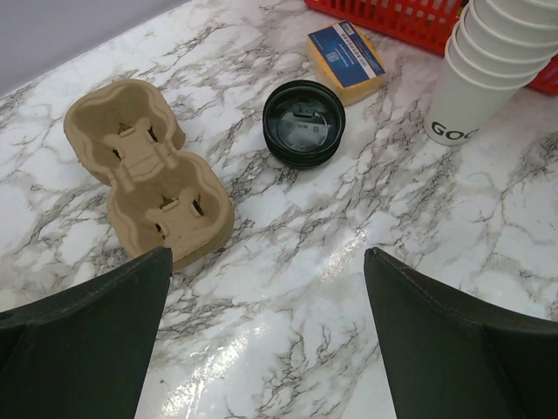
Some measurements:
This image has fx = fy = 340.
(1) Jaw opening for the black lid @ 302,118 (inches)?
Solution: About 3.6 in, judging by the image.
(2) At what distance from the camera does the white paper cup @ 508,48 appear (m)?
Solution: The white paper cup @ 508,48 sits about 0.273 m away.
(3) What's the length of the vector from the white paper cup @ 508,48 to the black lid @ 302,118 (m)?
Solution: I get 0.200 m.
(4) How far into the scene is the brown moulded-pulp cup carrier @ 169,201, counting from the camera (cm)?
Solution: 36.5 cm, roughly.
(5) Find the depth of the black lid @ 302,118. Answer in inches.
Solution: About 15.4 in.
